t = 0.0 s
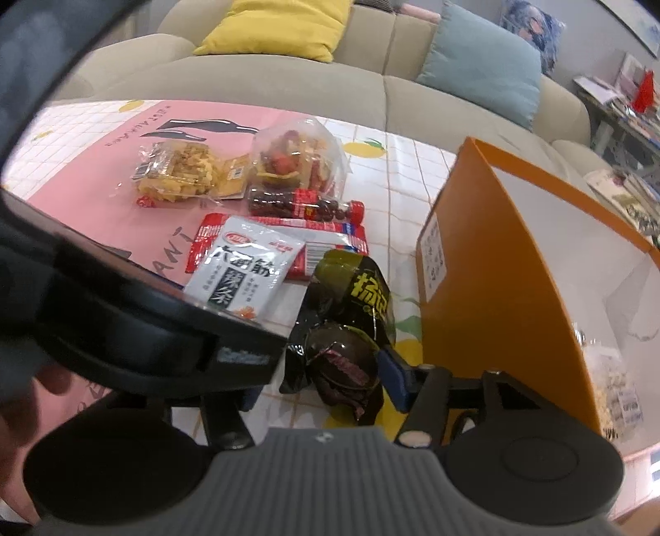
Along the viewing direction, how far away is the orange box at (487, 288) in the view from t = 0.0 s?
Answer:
13.7cm
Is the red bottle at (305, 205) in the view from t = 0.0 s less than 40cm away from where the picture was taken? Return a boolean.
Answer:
true
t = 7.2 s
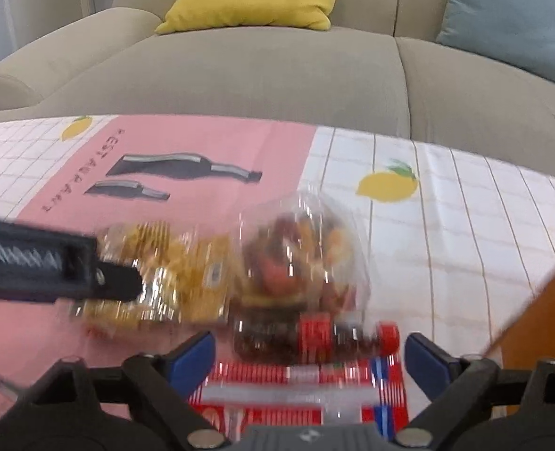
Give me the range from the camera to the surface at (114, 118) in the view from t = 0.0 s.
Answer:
38.6cm
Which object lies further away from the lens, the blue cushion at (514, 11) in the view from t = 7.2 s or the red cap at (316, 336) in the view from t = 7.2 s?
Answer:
the blue cushion
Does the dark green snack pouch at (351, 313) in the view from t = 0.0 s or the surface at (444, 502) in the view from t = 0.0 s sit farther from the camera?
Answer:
the dark green snack pouch at (351, 313) in the view from t = 0.0 s
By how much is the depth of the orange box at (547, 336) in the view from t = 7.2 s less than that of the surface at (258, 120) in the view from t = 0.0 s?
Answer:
30.3cm
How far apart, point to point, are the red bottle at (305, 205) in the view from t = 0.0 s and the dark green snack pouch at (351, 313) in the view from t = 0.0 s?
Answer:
13.1cm
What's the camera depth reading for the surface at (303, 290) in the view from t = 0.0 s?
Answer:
22.0cm
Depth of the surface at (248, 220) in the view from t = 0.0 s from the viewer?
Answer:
22.4cm
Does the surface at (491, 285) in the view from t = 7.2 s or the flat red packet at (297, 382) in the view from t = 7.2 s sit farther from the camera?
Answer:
the surface at (491, 285) in the view from t = 7.2 s
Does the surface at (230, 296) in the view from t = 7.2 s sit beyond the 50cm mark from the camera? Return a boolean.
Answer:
false
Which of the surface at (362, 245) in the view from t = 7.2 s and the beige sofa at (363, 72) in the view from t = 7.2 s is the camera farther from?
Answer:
the beige sofa at (363, 72) in the view from t = 7.2 s
